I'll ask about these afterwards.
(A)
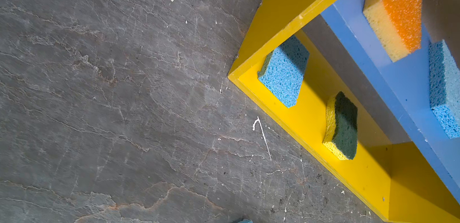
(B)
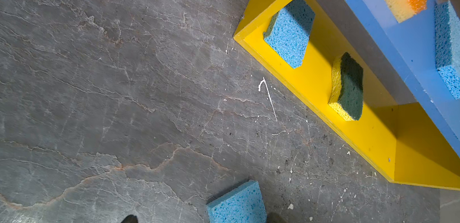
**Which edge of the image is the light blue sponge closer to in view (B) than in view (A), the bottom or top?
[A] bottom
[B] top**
B

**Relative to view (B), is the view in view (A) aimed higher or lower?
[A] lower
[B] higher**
B

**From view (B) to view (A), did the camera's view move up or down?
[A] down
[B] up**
B

